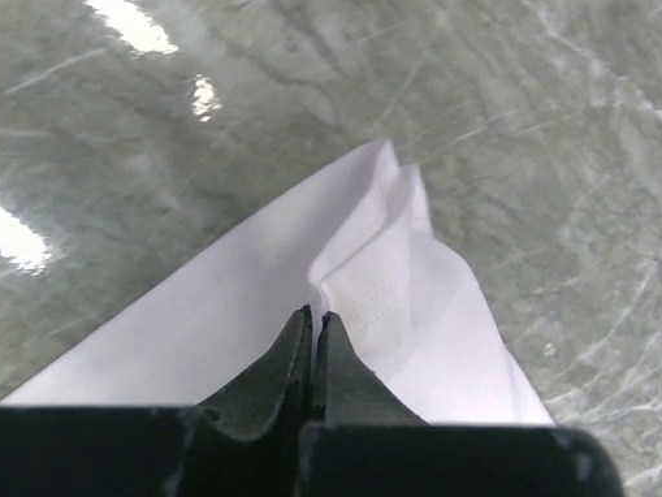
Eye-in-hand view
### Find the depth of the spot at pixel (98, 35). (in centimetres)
15.2 centimetres.

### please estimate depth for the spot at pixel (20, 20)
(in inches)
5.7 inches.

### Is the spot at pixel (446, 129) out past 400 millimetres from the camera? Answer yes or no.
No.

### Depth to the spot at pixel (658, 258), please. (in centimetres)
25.7 centimetres.

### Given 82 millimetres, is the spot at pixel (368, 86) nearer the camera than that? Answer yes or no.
No.

